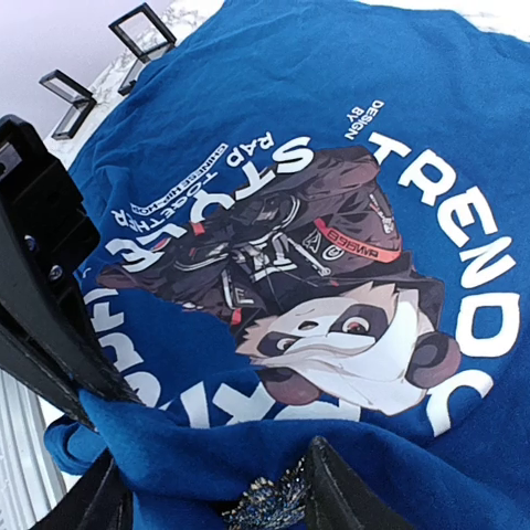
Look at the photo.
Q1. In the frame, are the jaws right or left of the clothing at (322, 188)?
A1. left

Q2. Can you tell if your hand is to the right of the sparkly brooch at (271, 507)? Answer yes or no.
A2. no

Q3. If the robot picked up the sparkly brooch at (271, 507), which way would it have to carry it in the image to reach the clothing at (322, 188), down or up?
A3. up

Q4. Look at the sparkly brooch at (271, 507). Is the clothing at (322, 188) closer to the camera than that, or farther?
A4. farther

